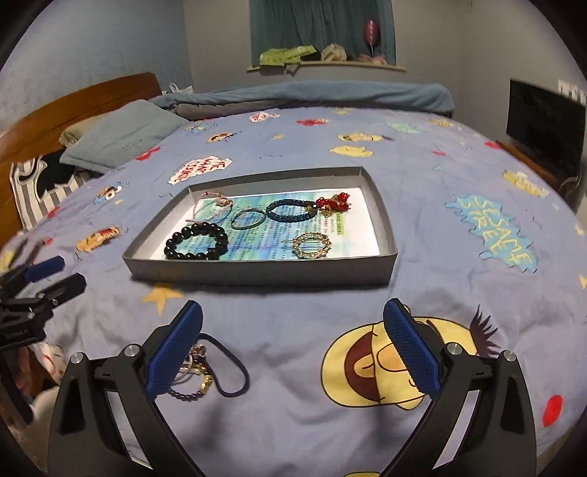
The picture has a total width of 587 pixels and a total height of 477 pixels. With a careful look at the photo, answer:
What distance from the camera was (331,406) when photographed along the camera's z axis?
4.93 inches

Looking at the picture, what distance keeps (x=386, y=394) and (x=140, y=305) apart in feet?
0.83

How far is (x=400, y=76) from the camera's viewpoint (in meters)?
1.63

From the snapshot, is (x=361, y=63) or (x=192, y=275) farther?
(x=361, y=63)

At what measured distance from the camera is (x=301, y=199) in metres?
0.32

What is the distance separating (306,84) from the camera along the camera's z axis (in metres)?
1.02

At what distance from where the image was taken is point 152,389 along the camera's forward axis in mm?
50

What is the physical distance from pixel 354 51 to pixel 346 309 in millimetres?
2975

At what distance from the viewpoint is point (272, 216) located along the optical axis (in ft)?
0.95

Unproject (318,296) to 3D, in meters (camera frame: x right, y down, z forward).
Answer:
(0.023, 0.046, 0.183)

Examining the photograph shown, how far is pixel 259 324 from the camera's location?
0.18 meters

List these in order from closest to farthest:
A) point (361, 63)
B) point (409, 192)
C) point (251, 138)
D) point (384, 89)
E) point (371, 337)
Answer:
1. point (371, 337)
2. point (409, 192)
3. point (251, 138)
4. point (384, 89)
5. point (361, 63)

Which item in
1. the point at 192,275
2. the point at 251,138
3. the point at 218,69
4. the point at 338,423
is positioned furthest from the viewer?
the point at 218,69

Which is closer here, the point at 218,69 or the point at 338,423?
the point at 338,423

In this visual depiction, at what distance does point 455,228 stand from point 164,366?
1.019 ft

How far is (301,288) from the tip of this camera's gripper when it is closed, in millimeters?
62

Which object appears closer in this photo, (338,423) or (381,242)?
(338,423)

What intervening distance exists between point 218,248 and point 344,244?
137 mm

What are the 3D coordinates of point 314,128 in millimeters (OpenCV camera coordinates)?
(80, -362, 668)

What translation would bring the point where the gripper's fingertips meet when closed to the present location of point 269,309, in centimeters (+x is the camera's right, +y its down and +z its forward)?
(-1.8, 2.1, 5.4)

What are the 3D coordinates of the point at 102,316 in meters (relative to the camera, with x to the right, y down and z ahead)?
(-0.231, 0.093, 0.194)

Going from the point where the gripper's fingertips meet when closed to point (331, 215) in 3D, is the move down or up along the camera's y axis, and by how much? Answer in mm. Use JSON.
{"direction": "up", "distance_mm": 67}

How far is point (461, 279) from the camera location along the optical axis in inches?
6.69

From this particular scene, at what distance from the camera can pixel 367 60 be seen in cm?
174.9

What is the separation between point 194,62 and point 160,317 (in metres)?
2.71

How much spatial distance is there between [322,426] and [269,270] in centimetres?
13.0

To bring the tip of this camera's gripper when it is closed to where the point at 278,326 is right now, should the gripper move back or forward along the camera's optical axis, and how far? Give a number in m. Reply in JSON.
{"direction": "forward", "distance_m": 0.043}
